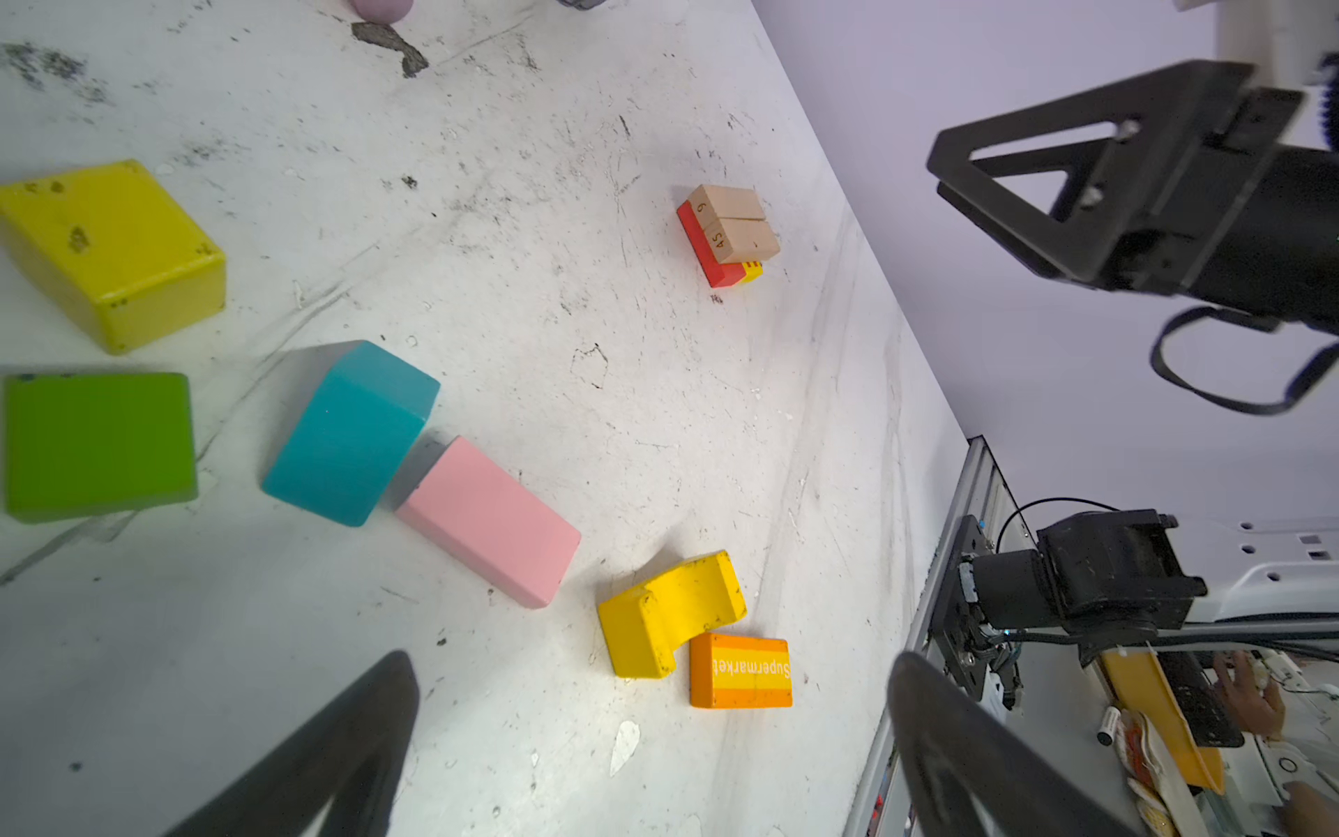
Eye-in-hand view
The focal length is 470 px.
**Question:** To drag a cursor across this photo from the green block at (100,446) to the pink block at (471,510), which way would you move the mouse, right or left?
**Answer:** right

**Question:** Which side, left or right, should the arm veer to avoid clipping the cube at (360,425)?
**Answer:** right

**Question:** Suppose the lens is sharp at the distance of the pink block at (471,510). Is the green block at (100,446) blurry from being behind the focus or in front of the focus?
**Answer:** in front of the focus

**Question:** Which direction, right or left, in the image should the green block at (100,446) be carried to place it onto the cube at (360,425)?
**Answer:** right

